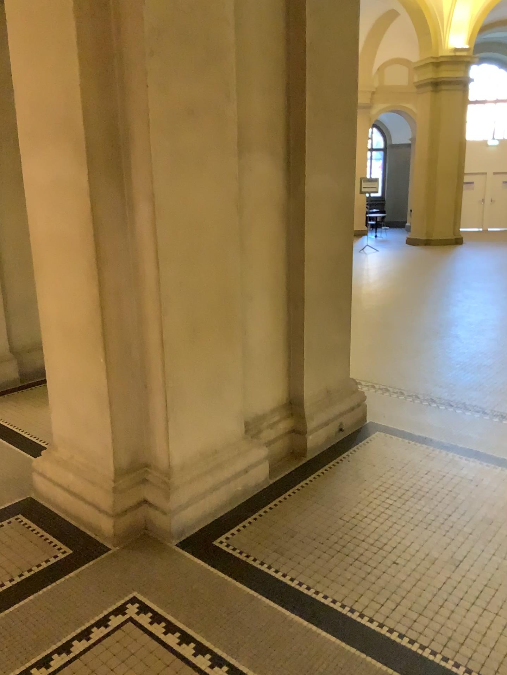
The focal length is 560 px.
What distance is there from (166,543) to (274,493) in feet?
2.19

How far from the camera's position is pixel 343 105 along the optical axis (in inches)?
129

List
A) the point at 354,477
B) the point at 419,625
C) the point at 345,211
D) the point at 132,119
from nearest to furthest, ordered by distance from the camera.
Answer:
the point at 419,625
the point at 132,119
the point at 354,477
the point at 345,211

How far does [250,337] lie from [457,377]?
7.72 ft

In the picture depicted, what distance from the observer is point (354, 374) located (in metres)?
4.83

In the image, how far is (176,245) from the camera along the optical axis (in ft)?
8.09

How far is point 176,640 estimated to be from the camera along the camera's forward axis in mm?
2006

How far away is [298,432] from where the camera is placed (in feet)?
11.1

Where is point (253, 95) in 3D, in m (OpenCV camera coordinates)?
(0.01, -1.19, 2.82)

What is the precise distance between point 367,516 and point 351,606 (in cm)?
63

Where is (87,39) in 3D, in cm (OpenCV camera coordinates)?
(-65, -114, 220)

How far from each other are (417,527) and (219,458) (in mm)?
1008

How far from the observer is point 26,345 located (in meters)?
4.88

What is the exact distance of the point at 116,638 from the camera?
202cm

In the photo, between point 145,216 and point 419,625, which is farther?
point 145,216

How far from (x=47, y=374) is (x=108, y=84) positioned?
1403 mm

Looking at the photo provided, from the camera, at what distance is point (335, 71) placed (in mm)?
3184

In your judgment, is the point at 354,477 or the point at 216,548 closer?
the point at 216,548

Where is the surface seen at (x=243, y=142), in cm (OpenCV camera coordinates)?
(-5, -94, 280)

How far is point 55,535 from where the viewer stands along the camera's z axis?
2.64 metres

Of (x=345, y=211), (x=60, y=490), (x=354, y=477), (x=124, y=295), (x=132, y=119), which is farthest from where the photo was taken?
(x=345, y=211)

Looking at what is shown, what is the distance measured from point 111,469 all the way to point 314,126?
6.89 feet

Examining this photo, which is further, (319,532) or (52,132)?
(319,532)
